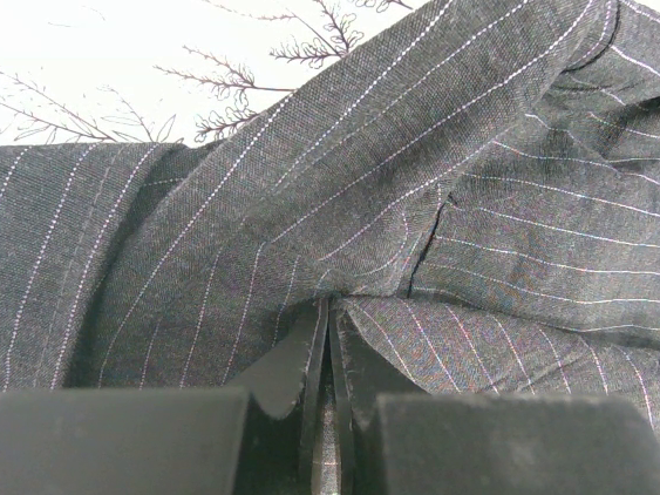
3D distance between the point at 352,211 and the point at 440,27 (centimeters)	4.6
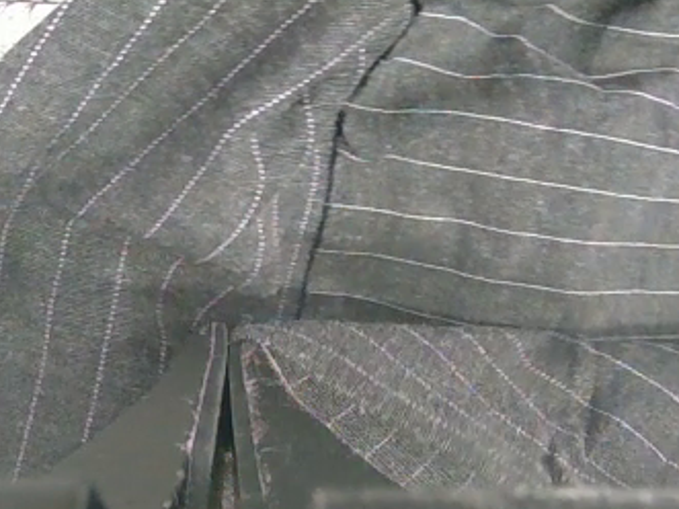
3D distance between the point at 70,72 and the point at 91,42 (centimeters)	0.6
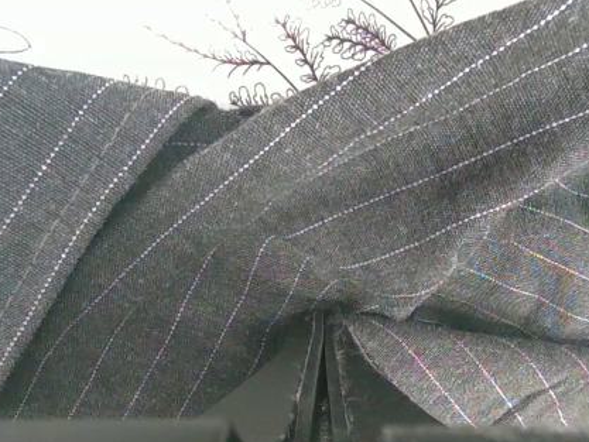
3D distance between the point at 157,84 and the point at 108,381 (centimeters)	6.4
